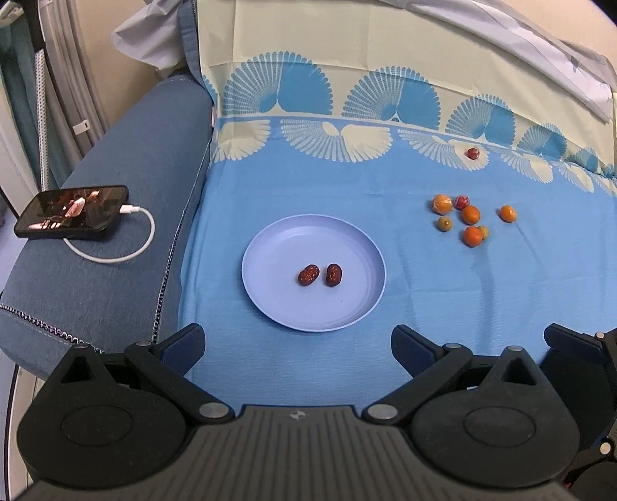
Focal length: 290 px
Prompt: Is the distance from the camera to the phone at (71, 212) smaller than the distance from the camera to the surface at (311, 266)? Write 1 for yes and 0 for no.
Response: 1

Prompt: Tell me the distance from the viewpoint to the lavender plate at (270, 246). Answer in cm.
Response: 43.0 cm

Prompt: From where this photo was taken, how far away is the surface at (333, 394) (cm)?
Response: 30.9 cm

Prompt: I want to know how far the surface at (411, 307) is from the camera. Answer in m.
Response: 0.378 m

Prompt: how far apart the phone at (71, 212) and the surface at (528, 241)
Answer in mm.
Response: 764 mm

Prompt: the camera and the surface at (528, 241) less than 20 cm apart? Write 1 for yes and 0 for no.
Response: 0

